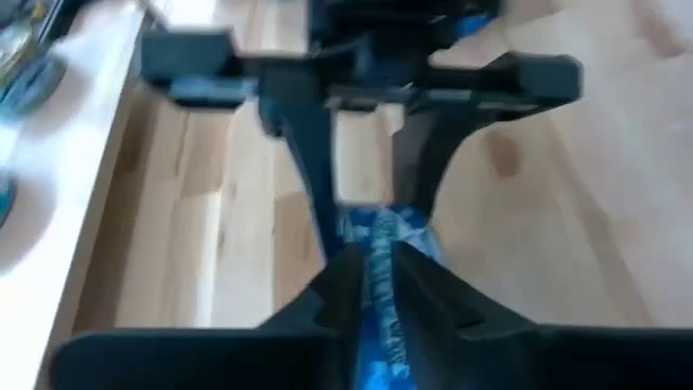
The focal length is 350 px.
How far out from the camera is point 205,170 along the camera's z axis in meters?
0.280

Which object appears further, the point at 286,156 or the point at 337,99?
the point at 286,156

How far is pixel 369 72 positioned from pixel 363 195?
99mm

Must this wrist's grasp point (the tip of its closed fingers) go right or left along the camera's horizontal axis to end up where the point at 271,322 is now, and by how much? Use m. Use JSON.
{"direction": "left", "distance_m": 0.023}

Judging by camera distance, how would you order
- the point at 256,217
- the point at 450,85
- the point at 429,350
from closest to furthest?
the point at 429,350
the point at 450,85
the point at 256,217

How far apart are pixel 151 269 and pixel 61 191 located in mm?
87

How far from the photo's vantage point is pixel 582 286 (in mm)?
167

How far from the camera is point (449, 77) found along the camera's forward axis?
0.478 feet

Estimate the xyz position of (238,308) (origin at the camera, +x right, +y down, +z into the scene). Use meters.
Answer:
(-0.068, 0.068, 0.218)

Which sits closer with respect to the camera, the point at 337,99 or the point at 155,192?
the point at 337,99

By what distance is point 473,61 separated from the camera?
0.246 meters

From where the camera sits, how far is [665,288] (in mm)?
157

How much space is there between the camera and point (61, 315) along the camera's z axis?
20.5 cm

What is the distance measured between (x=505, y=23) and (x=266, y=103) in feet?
0.689

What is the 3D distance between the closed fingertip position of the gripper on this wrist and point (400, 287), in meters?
0.017

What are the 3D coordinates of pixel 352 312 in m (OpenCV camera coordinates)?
(0.001, 0.022, 0.067)

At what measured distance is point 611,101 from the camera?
0.664ft

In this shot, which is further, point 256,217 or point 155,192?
point 155,192

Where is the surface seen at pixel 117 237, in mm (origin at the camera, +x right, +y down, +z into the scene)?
(-184, 31, 277)

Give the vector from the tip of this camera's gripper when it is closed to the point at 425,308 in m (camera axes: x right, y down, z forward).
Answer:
(0.006, 0.004, -0.035)

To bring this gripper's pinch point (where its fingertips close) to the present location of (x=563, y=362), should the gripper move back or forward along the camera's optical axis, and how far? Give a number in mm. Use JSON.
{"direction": "back", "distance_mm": 74}

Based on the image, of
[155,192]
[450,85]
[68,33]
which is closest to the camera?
[450,85]

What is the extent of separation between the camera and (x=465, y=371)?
57 millimetres

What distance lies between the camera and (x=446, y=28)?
136 millimetres

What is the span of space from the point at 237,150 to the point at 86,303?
15.9 centimetres

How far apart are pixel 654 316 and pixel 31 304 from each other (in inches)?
13.14

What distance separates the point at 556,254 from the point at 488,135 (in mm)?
80
